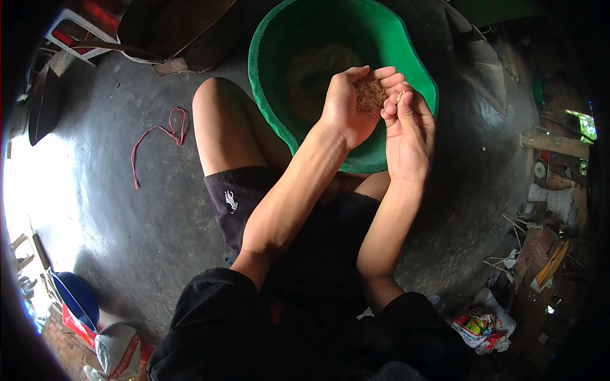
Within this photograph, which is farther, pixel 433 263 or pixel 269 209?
pixel 433 263

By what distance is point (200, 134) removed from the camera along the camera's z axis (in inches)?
13.14

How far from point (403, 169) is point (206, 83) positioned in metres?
0.385

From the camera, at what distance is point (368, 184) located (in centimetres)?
47.7

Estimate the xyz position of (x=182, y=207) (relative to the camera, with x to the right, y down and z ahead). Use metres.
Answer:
(-0.375, 0.055, 0.523)

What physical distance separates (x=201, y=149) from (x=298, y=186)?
0.740 ft

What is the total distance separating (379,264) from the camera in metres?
0.314

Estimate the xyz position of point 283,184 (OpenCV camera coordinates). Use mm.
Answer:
(-27, -7, 272)

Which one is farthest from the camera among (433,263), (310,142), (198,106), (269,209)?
(433,263)

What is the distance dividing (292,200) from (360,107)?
0.158 metres

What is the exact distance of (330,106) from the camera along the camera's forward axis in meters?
0.217

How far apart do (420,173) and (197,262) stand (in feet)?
2.243

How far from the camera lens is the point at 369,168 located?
38.6cm

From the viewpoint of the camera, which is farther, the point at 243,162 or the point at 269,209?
the point at 243,162

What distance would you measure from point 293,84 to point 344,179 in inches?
11.48

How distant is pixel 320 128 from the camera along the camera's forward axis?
0.752 feet

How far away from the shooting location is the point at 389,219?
27.6 centimetres

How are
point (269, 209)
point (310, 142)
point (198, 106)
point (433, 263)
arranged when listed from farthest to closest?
point (433, 263), point (198, 106), point (269, 209), point (310, 142)

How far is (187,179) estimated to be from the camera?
50.8 cm

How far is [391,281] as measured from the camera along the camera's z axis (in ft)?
1.035

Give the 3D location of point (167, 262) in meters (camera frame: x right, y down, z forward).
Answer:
(-0.497, 0.268, 0.550)

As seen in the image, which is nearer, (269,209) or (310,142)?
(310,142)

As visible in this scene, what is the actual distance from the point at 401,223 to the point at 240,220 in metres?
0.280
